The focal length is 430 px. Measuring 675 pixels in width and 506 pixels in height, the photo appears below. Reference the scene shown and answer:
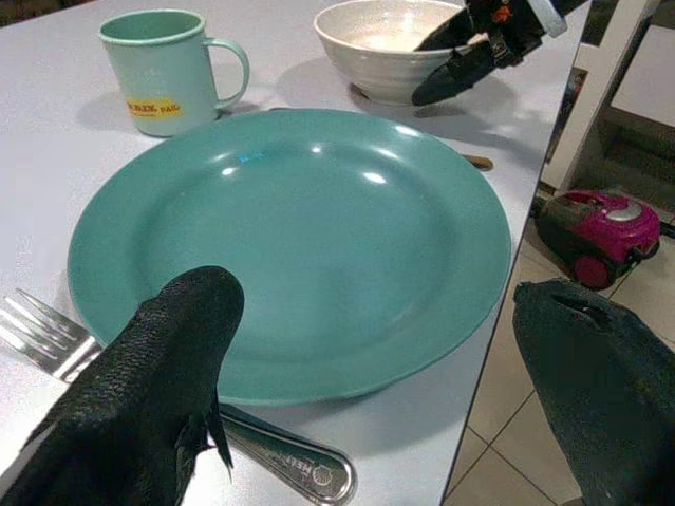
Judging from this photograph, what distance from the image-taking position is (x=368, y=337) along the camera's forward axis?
19.9cm

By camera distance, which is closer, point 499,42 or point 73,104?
point 499,42

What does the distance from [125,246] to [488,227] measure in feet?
0.641

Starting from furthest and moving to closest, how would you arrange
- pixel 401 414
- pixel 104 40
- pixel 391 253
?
1. pixel 104 40
2. pixel 391 253
3. pixel 401 414

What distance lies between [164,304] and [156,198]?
20.7 cm

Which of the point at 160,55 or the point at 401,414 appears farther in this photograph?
the point at 160,55

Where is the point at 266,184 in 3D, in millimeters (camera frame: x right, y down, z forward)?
(-48, -46, 289)

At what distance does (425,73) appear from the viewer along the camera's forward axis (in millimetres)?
334

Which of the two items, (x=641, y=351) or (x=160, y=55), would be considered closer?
(x=641, y=351)

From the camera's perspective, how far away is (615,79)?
43.25 inches

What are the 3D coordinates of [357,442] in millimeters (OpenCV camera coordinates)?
(8, 79, 177)

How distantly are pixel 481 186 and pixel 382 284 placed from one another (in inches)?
3.36

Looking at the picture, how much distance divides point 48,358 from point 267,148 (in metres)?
0.184

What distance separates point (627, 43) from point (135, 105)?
3.874ft

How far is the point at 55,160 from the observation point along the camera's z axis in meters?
0.330

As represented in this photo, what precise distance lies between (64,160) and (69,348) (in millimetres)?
190

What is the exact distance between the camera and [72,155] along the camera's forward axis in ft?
1.096

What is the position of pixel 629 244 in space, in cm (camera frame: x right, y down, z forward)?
(72.1, -2.1, 104.4)

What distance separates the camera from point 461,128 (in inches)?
14.15

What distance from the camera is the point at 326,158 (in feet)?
0.993

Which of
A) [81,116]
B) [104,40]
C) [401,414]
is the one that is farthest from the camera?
[81,116]

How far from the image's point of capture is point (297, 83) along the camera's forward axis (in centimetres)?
42.4

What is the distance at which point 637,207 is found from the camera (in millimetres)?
1101
